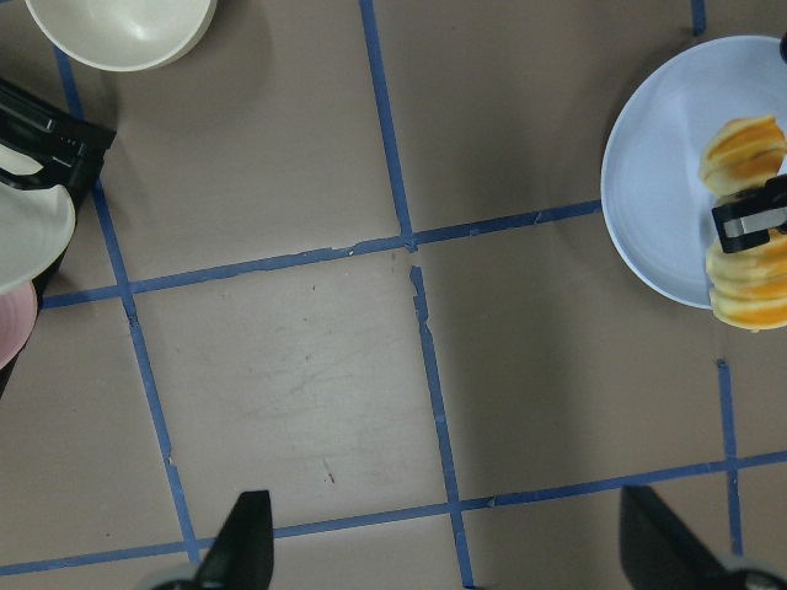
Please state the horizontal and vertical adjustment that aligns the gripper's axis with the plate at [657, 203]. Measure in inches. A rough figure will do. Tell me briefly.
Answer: Adjust 8 inches to the right and 4 inches up.
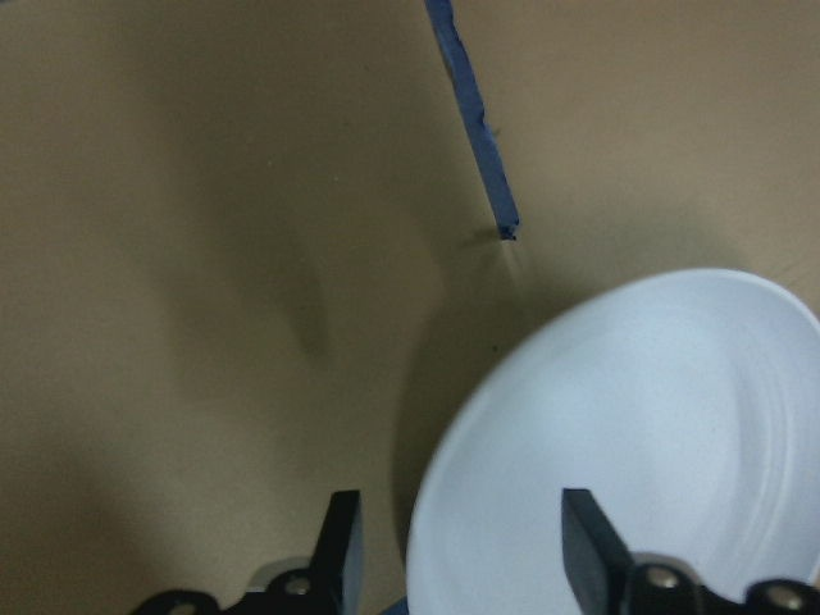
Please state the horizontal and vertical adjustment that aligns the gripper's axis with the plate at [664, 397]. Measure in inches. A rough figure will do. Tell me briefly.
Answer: Adjust 4 inches to the right and 0 inches up.
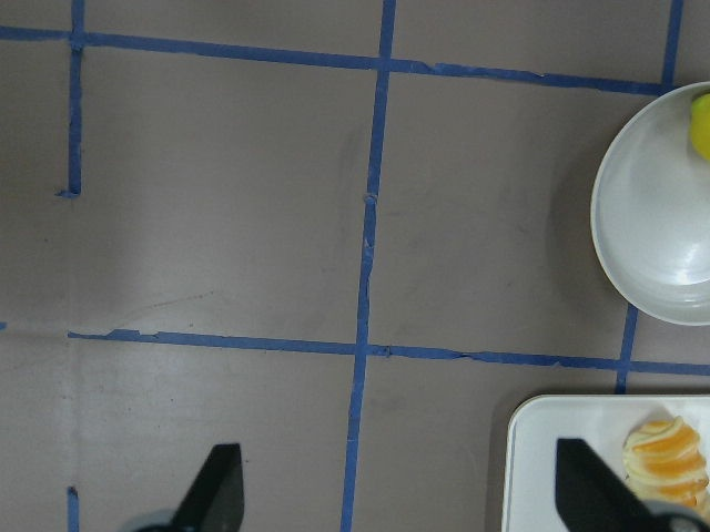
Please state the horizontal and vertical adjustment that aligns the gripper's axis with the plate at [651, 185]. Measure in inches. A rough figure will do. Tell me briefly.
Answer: Adjust 9 inches to the right and 4 inches up.
